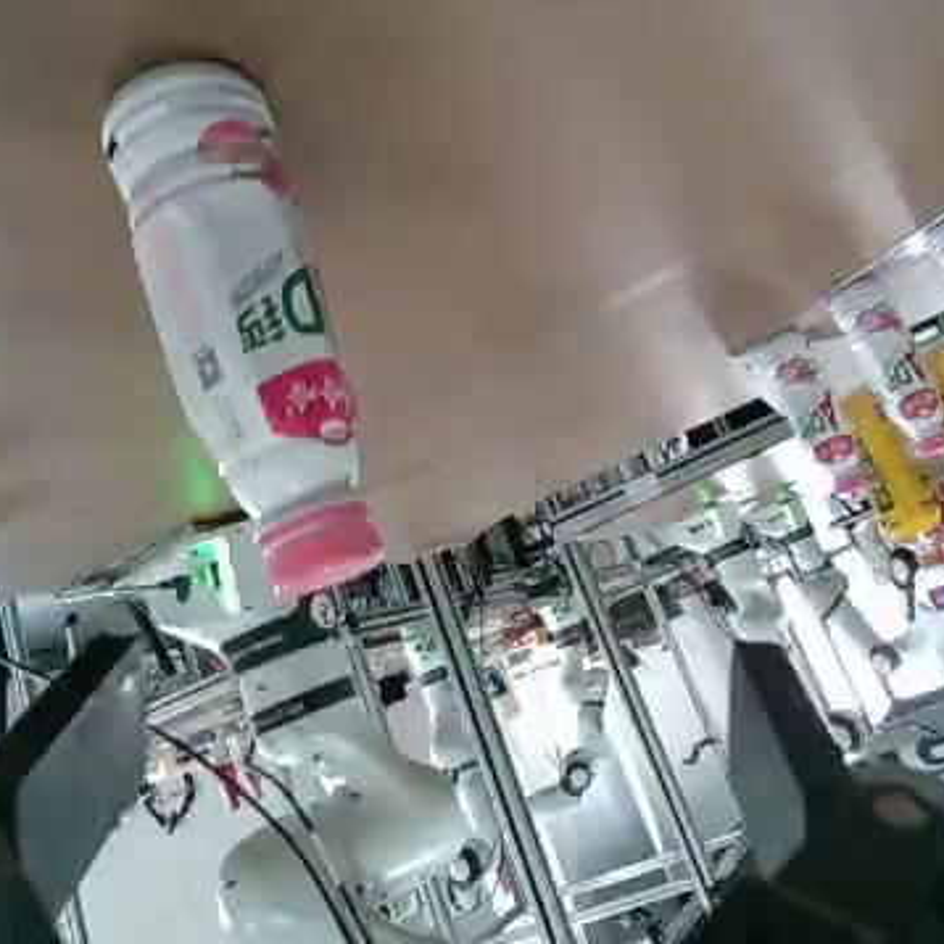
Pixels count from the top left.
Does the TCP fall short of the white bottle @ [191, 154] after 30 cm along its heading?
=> no
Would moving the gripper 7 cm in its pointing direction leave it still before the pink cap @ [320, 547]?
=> yes
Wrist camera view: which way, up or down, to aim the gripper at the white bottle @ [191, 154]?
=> up
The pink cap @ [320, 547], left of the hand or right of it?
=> left
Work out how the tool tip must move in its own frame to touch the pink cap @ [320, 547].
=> left: 5.4 cm, then down: 4.7 cm, then forward: 18.2 cm
